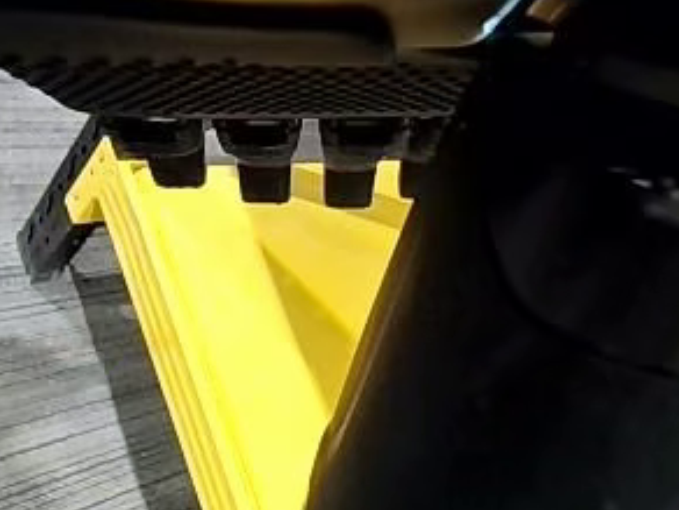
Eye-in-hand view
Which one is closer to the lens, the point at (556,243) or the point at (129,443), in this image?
The point at (556,243)
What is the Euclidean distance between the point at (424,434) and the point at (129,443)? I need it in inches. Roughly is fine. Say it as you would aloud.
Twenty-one inches
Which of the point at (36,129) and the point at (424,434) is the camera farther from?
The point at (36,129)
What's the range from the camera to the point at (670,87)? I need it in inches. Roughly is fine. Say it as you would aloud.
Three inches
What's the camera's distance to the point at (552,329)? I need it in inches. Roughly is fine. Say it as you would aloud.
Three inches
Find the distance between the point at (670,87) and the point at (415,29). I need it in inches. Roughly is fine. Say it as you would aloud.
One inch
